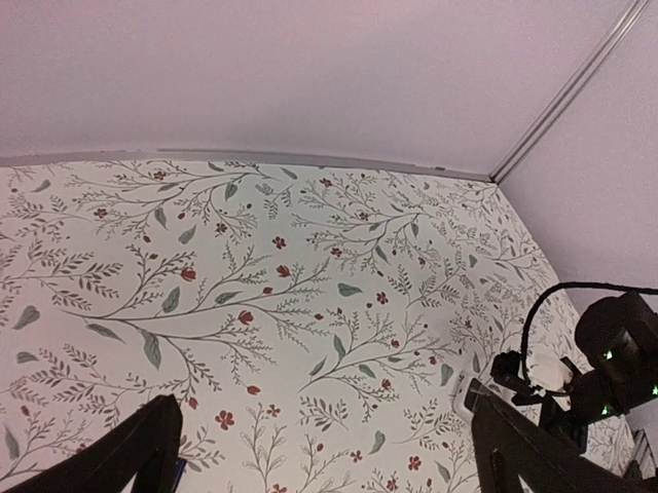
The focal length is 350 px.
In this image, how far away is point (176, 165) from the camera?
42.0 cm

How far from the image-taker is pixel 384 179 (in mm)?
583

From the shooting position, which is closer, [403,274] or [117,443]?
[117,443]

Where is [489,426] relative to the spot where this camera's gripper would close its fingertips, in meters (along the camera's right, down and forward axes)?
(0.046, 0.000, -0.010)

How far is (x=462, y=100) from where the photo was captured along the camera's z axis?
575mm

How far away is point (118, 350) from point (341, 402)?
0.218 m

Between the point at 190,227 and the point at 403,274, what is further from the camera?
the point at 403,274

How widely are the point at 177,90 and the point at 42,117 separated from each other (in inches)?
7.21

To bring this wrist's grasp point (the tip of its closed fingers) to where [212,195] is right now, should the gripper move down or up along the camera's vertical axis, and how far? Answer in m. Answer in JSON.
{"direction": "up", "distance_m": 0.108}

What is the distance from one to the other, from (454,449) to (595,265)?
1.840ft

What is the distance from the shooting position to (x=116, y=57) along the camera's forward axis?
31.2 cm

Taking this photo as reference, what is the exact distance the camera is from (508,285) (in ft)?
1.818

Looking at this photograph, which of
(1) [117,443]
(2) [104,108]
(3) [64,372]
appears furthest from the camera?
(2) [104,108]

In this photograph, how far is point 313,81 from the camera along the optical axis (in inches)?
17.71

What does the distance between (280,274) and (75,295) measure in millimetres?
220

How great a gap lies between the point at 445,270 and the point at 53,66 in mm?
590

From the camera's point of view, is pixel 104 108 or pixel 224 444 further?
pixel 104 108

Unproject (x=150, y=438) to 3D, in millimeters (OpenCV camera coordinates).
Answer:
(-46, 52, 74)

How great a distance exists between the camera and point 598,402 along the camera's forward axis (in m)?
0.246

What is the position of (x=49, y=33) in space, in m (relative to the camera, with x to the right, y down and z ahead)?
(-0.295, -0.222, 0.248)

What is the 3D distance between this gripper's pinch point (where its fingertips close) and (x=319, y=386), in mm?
249

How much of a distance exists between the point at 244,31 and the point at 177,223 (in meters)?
0.237

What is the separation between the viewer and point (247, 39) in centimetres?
36.3

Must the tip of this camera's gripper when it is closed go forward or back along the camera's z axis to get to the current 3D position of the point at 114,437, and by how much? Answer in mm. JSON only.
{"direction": "back", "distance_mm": 28}

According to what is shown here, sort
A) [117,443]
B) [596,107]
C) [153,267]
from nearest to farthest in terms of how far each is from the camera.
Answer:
[117,443]
[153,267]
[596,107]

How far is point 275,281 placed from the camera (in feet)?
1.243

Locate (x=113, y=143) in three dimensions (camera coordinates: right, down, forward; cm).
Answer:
(-28.7, -13.3, 40.4)
